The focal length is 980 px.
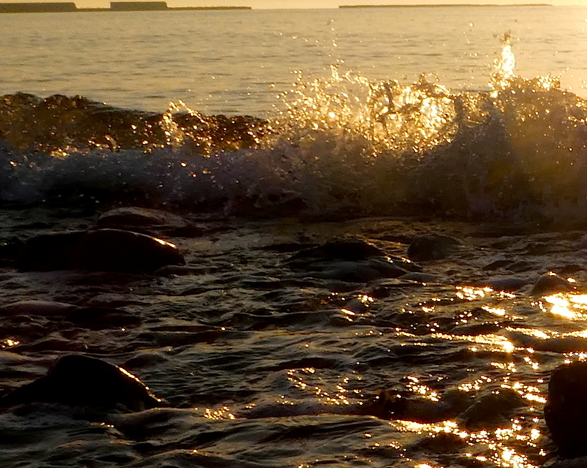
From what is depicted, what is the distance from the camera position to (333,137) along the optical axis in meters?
10.2

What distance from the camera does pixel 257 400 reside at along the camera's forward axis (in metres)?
3.96

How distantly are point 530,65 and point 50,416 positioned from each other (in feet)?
63.6

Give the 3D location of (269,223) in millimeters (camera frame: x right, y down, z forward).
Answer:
(-202, -86, 8296)

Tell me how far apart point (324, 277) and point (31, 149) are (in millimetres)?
6876

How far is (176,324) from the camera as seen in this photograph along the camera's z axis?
5.11 meters

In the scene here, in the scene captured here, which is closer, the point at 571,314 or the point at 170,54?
the point at 571,314

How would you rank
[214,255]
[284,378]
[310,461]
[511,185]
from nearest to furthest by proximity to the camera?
[310,461], [284,378], [214,255], [511,185]

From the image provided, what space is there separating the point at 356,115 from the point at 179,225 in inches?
126

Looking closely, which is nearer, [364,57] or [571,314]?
[571,314]

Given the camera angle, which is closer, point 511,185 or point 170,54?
point 511,185

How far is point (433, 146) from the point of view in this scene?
10135 millimetres

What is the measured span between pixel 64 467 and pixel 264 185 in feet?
20.7

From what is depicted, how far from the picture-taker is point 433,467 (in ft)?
10.7

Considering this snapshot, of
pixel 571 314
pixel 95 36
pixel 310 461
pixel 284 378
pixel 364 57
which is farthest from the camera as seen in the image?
pixel 95 36

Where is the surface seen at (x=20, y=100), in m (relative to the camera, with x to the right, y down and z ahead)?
(-4.15, -2.03, 14.80)

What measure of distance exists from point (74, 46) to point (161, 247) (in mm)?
25631

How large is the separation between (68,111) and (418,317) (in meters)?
10.9

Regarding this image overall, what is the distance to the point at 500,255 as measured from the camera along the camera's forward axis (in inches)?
263

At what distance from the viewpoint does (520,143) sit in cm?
962

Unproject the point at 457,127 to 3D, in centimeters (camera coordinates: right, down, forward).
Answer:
(170, -110, 1012)

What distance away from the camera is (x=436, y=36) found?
33.6 meters

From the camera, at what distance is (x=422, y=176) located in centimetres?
970
